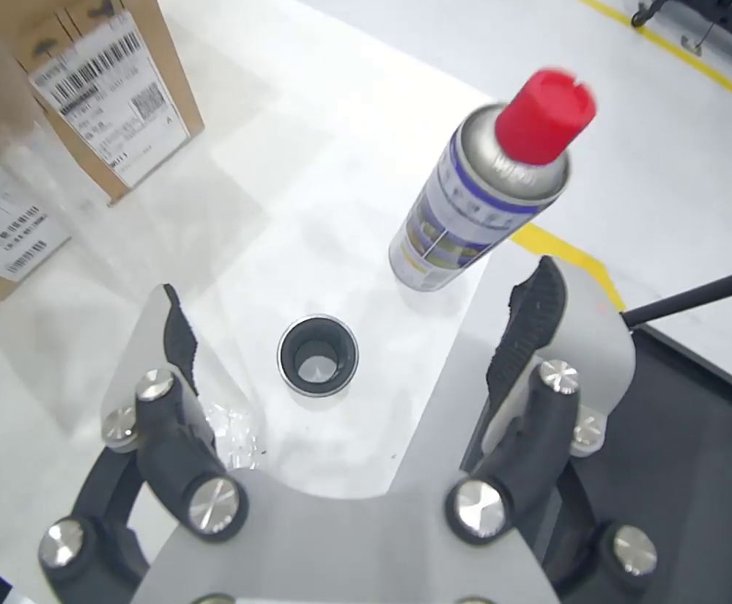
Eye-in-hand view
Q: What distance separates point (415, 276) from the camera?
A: 28.6 centimeters
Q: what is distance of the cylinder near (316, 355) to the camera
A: 28.9 centimeters
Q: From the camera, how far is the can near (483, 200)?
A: 16.8 centimeters
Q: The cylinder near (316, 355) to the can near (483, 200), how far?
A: 18.1 centimeters
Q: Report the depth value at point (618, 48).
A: 143.7 centimeters
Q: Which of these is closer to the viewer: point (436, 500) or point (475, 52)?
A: point (436, 500)
